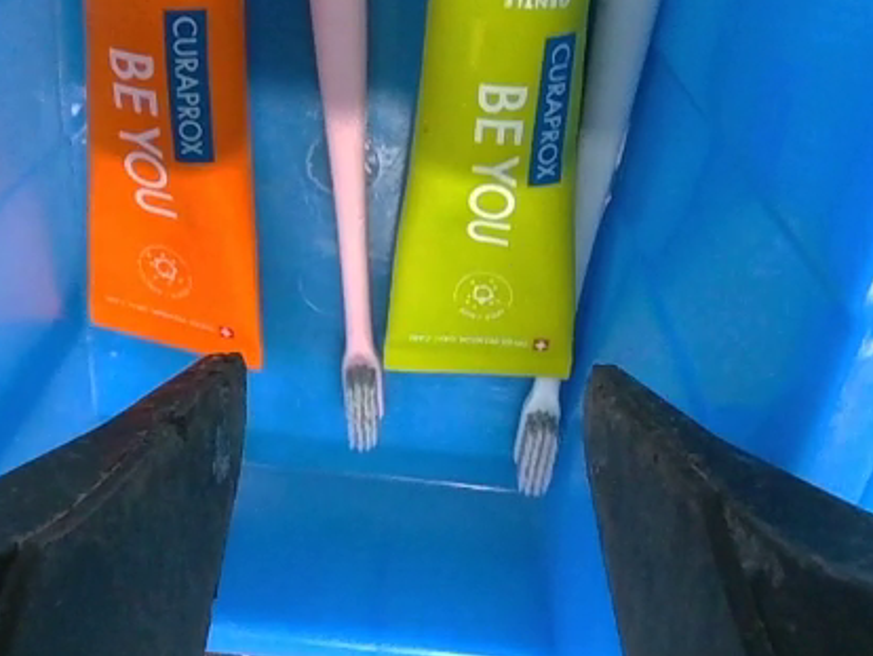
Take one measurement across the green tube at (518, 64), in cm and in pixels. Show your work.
True size: about 3.0 cm
Edge pixels: (425, 58), (580, 69)
Size in pixels = sqrt((580 - 425)^2 + (69 - 58)^2) = 155 px
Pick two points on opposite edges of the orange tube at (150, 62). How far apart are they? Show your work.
True size: about 3.0 cm
Edge pixels: (89, 64), (245, 59)
Size in pixels = sqrt((245 - 89)^2 + (64 - 59)^2) = 156 px
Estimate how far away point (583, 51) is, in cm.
17.9
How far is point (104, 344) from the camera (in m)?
0.234
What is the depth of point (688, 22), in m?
0.172
